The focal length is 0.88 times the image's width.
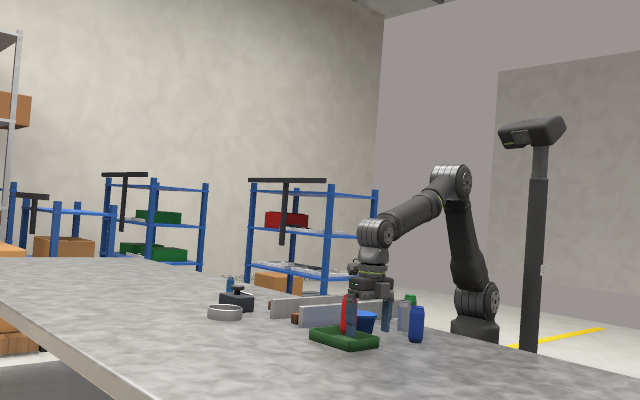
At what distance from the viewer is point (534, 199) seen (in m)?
1.644

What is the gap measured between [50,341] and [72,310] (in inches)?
11.25

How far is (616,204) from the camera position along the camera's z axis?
41.825 ft

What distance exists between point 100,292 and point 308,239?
334.47 inches

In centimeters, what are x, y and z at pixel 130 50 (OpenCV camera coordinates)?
(-269.0, -212.2, 799.1)

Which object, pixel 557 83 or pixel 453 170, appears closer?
pixel 453 170

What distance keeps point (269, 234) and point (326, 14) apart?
13.936 feet

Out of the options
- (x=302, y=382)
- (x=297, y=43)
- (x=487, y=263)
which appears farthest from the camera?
(x=487, y=263)

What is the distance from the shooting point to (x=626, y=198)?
41.348 ft

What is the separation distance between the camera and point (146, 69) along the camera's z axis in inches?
321.31

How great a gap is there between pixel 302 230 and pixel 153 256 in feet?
5.258

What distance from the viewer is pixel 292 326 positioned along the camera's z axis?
5.200 ft

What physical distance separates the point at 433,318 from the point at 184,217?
13.124ft

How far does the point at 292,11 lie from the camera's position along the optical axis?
32.674 ft

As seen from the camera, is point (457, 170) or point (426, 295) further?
point (426, 295)

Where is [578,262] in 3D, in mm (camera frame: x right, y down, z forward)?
(6095, 1474, 13274)

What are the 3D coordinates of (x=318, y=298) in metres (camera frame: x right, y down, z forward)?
(-0.005, 0.312, 1.783)

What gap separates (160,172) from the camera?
27.425 feet

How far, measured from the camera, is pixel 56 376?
2.580 m

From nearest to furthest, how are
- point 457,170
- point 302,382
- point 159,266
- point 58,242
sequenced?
point 302,382
point 457,170
point 159,266
point 58,242

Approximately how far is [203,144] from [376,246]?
25.751 ft

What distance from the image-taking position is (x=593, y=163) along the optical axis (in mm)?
13185

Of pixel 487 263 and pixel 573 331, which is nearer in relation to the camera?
pixel 573 331
